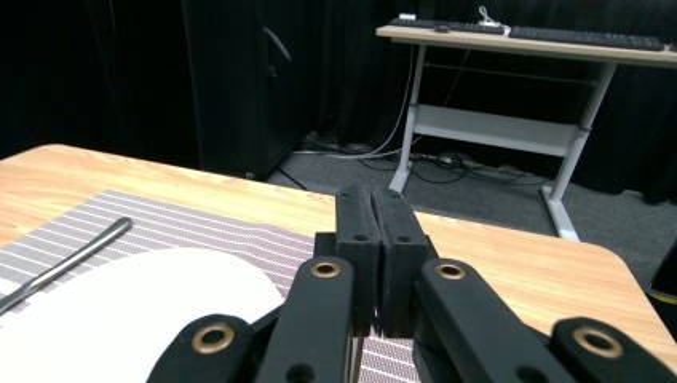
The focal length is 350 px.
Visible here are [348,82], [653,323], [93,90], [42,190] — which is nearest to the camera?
[653,323]

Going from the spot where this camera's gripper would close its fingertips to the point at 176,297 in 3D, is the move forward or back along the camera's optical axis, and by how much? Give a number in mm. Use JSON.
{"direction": "forward", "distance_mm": 177}

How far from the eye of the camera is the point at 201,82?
1374mm

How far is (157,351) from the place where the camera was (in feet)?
0.81

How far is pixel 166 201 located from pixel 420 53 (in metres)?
1.36

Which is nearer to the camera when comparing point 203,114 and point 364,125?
point 203,114

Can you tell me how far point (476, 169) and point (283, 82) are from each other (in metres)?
1.12

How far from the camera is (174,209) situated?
408 mm

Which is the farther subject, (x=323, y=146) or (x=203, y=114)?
(x=323, y=146)

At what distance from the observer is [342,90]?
198.8cm

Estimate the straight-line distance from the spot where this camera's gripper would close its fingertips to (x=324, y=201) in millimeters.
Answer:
325

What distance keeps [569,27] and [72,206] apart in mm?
1830

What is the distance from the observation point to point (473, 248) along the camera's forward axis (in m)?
0.37

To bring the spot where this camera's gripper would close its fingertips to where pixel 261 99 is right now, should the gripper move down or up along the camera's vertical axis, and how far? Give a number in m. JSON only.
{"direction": "up", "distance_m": 0.390}

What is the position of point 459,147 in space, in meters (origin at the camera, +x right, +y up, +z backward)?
(0.693, 0.250, -1.980)

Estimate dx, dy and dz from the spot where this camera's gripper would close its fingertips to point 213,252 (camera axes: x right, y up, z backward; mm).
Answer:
(-123, -50, -206)

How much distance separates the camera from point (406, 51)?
1760 millimetres

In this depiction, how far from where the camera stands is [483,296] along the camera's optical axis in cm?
6.3

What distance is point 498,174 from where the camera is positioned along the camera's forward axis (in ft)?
6.10

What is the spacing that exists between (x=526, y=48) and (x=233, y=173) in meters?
1.26

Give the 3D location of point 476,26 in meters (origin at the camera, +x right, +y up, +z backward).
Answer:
(0.532, 0.632, -1.320)

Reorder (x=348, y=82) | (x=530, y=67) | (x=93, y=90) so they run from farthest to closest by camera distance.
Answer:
(x=348, y=82)
(x=530, y=67)
(x=93, y=90)

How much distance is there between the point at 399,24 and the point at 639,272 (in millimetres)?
1275

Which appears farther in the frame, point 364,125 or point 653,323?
point 364,125

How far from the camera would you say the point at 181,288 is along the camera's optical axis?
0.30m

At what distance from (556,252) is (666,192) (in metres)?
1.88

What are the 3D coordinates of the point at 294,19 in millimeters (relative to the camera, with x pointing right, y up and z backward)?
(-202, 805, -1623)
